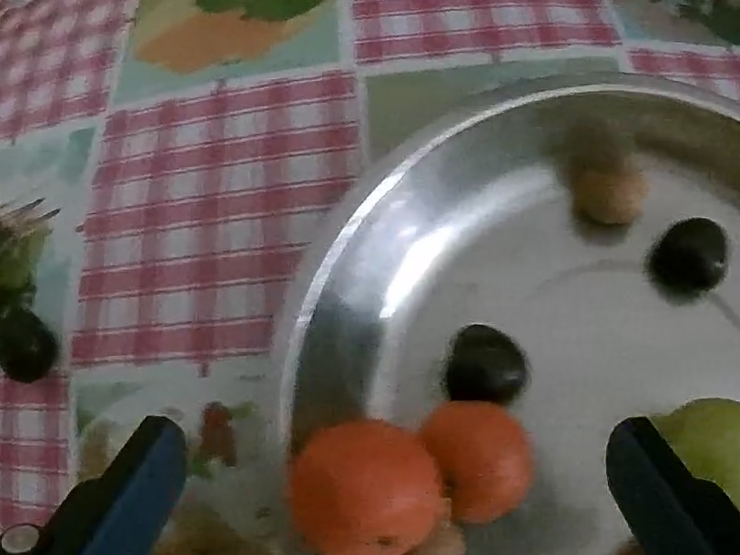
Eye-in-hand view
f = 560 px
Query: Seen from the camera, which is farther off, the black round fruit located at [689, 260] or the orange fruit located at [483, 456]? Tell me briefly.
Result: The black round fruit lies farther out.
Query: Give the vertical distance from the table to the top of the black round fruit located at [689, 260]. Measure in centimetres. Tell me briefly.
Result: It reaches 1.7 cm.
